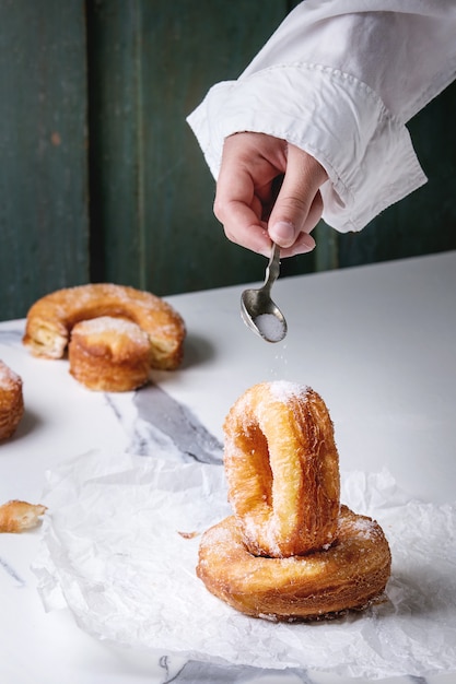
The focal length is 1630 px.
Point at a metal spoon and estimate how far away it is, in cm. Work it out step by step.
Position in the image: (265, 305)
Edges: (262, 338), (272, 244)
Size in the image = √((272 - 262)² + (338 - 244)²) = 95 px
True size ≈ 4.8 cm
Depth = focal length × true size / size in the image = 1630 × 4.8 / 95 = 82.4 cm
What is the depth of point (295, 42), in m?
0.909
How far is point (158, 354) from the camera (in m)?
1.033
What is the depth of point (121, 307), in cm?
107.2
